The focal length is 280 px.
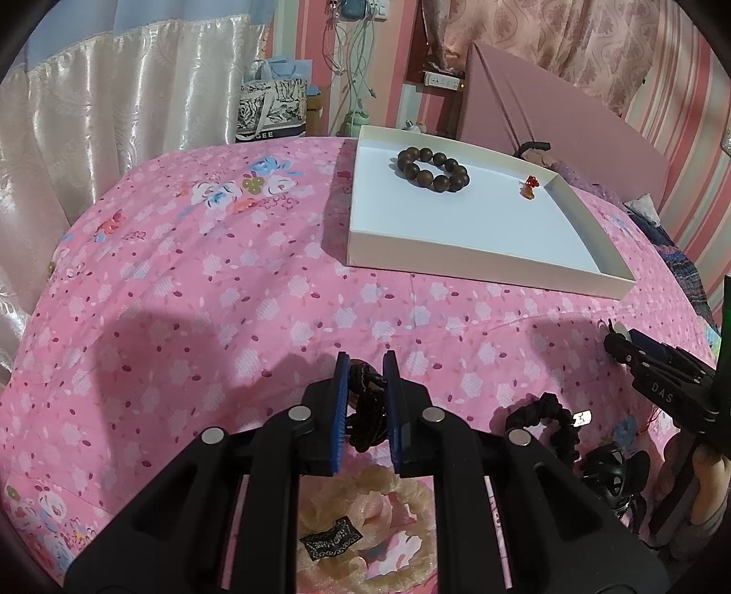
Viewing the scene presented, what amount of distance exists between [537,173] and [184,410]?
1.693 feet

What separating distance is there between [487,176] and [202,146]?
56.6cm

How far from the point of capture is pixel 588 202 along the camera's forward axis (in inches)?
14.87

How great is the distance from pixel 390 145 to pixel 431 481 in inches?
14.97

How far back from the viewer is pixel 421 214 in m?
0.27

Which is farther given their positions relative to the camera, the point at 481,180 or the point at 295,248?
the point at 481,180

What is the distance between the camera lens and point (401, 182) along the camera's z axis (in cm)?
30.2

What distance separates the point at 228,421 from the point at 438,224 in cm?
23.9

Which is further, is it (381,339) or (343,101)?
(343,101)

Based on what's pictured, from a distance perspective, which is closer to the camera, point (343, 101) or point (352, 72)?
point (352, 72)

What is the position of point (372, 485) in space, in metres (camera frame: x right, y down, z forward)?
(0.003, 0.084, 0.102)

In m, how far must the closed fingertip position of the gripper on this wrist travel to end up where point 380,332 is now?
0.05

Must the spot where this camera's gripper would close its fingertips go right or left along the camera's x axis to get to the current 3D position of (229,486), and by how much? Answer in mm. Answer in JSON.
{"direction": "left", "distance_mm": 34}

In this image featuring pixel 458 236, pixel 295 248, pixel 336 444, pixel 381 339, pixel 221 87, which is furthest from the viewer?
pixel 221 87

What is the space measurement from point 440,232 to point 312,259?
0.405 feet

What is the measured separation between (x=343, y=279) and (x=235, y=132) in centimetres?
53.3

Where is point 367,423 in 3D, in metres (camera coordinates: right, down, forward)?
(0.001, 0.051, 0.100)

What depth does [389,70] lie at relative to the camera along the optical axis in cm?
87.3

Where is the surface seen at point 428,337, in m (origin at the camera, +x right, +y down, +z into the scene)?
(0.042, 0.031, 0.183)

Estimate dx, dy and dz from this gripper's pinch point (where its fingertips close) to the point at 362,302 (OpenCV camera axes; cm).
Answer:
(-0.2, -2.7, 6.4)

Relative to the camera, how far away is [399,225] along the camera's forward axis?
0.25m

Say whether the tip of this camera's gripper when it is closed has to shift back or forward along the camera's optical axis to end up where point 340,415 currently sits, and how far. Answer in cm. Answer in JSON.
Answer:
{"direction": "back", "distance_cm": 5.5}

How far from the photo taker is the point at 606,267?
0.26 m

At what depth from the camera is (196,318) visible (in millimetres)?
164

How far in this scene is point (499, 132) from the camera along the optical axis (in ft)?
3.16

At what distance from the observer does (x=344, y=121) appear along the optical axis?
3.373 ft

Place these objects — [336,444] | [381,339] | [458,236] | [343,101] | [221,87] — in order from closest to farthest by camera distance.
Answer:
[336,444] < [381,339] < [458,236] < [221,87] < [343,101]
